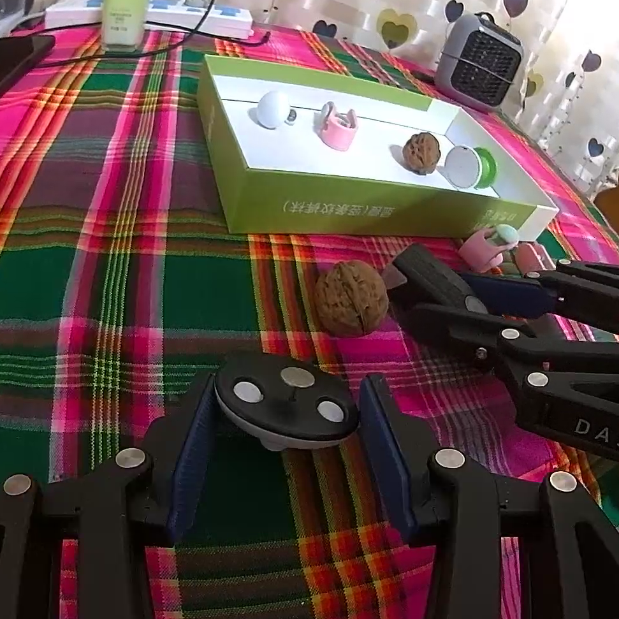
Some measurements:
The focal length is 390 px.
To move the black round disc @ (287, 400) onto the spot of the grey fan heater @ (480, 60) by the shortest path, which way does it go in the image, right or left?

right

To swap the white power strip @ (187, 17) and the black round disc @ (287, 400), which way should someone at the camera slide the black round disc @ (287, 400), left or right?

left

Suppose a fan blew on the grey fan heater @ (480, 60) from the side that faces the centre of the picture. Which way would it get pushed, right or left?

right

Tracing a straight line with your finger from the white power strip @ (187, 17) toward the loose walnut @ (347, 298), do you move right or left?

right

